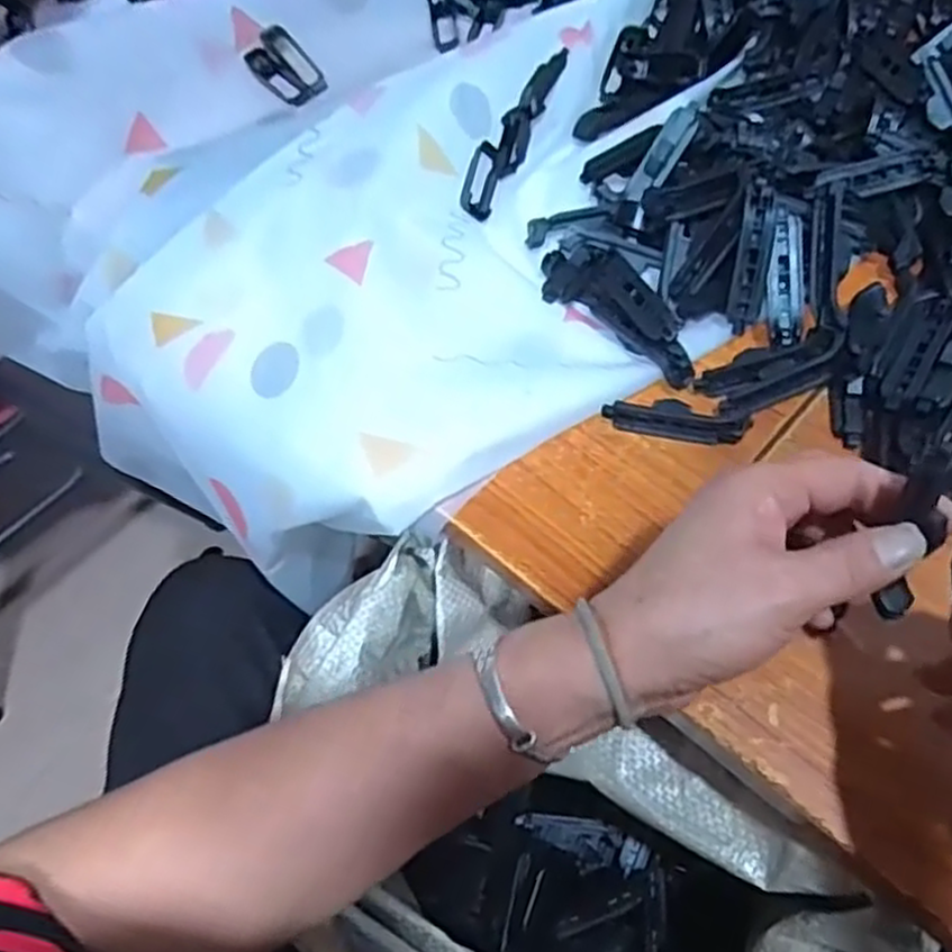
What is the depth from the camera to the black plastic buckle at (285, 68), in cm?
55.4
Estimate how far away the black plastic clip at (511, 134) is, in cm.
50.7
